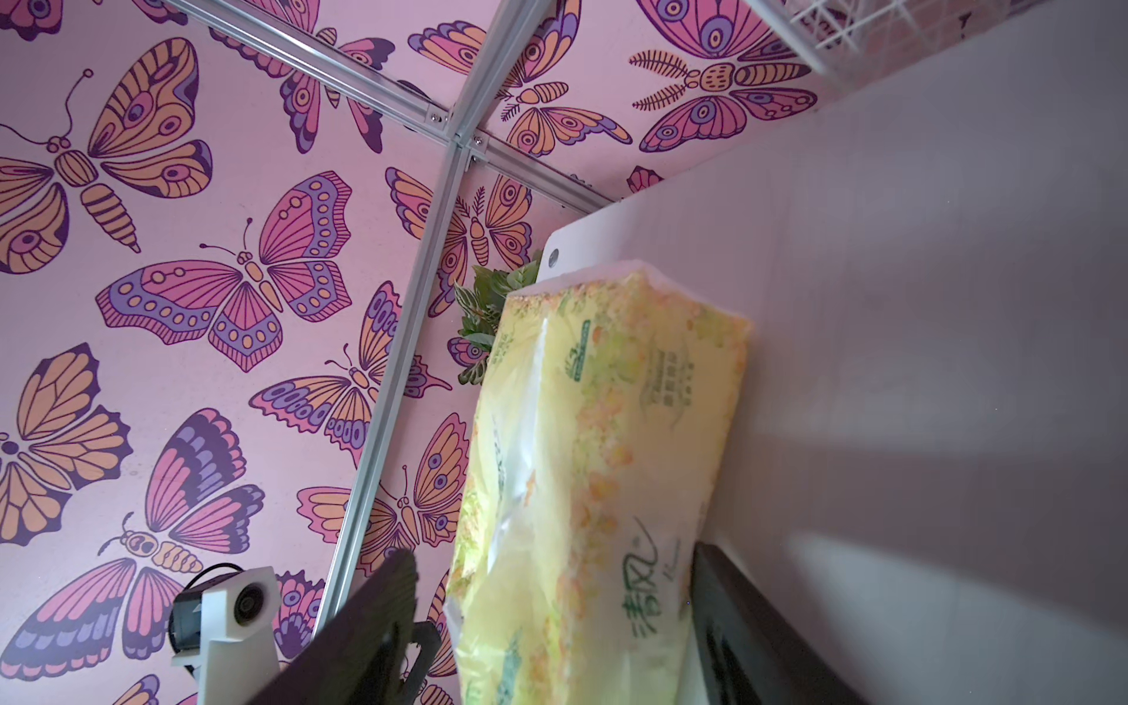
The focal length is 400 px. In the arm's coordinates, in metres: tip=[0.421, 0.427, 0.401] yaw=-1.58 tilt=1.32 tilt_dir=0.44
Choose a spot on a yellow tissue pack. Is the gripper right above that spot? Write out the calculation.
Yellow tissue pack: at (617, 361)
Spot straight below the gripper: (562, 572)
Error right in the image ≈ 0.029 m
Error up in the image ≈ 0.040 m
Image right, in the arm's axes = (cos(yaw), sin(yaw)) = (cos(-1.58), sin(-1.58)) = (-0.009, -1.000)
Image up, in the arm's axes = (-sin(yaw), cos(yaw)) = (1.000, -0.009)
Move = error right · image right + error up · image up = 0.029 · (-0.009, -1.000) + 0.040 · (1.000, -0.009) = (0.040, -0.029) m
Target = tip + move = (0.421, 0.427) + (0.040, -0.029) = (0.461, 0.398) m
Length of the move = √(0.040² + (-0.029)²) = 0.049 m
Lined up (within 0.02 m)? 0.049 ≥ 0.02, so no
